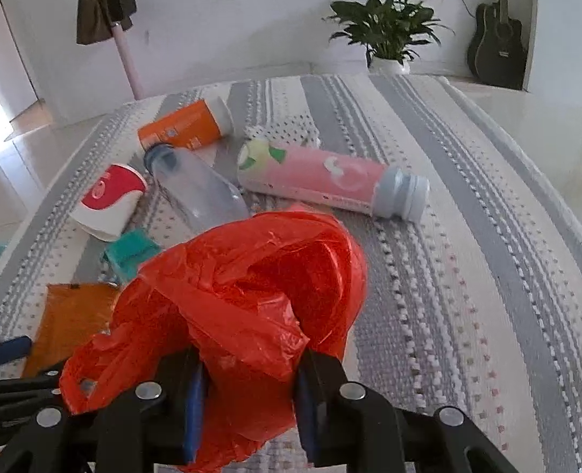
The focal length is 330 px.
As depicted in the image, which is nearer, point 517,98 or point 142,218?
point 142,218

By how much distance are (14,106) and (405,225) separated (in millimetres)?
3481

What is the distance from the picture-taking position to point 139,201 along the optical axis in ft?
1.104

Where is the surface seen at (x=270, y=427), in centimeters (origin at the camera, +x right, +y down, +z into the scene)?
(-0.5, 6.1, 9.3)

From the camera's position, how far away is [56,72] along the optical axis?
1.375 metres

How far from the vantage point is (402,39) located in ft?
3.911

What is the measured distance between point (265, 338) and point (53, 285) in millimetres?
275

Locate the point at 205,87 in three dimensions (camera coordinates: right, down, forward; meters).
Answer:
(-0.151, -0.275, 0.553)

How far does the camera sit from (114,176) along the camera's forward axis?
301 millimetres

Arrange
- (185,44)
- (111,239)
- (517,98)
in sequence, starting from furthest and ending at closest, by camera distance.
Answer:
(185,44), (517,98), (111,239)

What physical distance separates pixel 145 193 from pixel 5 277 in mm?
198

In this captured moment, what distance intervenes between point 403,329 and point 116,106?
6.377 feet

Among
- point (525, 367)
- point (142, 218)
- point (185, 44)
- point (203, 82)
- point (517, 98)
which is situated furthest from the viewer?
point (203, 82)

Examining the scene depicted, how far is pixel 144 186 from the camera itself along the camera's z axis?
319mm

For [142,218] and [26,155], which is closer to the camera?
[142,218]

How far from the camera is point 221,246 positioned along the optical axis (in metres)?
0.108

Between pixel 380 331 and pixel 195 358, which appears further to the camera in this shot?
pixel 380 331

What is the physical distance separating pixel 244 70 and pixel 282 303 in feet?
5.754

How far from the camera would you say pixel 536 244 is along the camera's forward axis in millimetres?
258

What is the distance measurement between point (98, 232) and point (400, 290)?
0.908 ft

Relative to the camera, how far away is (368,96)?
47.9 centimetres

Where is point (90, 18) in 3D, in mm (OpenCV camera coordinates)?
(-818, -954, 995)

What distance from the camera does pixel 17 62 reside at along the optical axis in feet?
6.819
